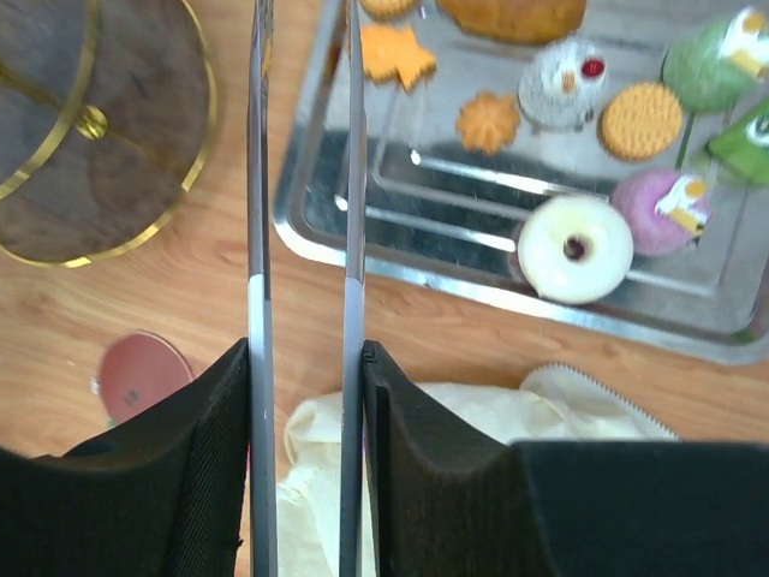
If I crop the image to keep only what lies right of the gripper, will the round tan biscuit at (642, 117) still be in the crop?
Answer: yes
Which direction, right or left, would the round tan biscuit travel in this view if relocated to the gripper's other side?
Answer: left
Suppose the image is cut in two down the middle and only the left piece is saved. Is the part of the steel tray at (705, 303) in the saved piece?
Answer: no
Is the strip of image to the left of the cream cloth at (560, 408) wider than the strip to its right?
Answer: yes
